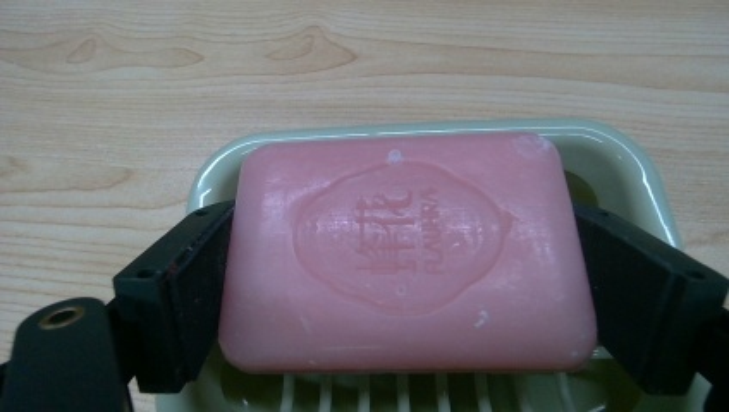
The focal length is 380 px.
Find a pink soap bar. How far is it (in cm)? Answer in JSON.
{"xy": [406, 265], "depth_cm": 6.8}
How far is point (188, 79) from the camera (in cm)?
15.8
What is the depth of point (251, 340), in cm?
6.8
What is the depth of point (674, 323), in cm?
6.0
